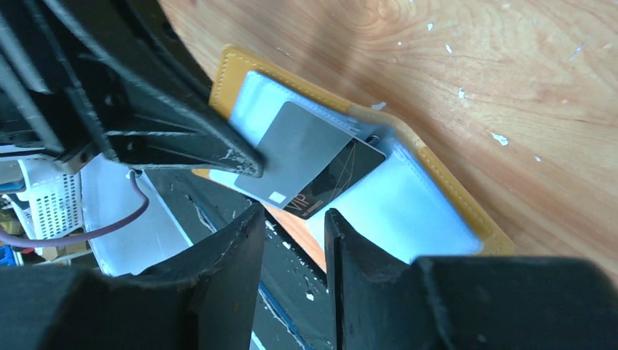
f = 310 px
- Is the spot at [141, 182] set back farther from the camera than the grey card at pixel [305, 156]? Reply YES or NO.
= YES
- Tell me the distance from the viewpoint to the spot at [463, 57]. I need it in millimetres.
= 137
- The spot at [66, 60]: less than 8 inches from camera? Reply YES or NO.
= YES
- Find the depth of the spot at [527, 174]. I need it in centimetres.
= 12.9
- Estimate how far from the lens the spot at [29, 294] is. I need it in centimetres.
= 3.2
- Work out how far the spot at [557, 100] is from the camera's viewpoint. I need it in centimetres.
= 11.8
